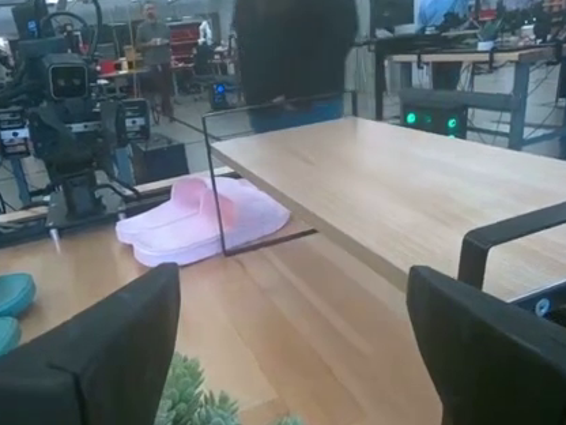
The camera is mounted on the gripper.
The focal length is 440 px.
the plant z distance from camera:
16.5 cm
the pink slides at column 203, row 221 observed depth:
62.7 cm
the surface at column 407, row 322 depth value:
42.5 cm
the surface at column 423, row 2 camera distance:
405.7 cm
